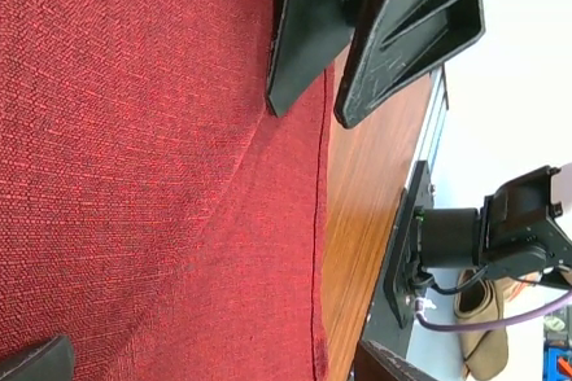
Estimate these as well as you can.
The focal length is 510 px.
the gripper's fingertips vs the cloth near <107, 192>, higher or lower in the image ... Lower.
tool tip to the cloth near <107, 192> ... 63 mm.
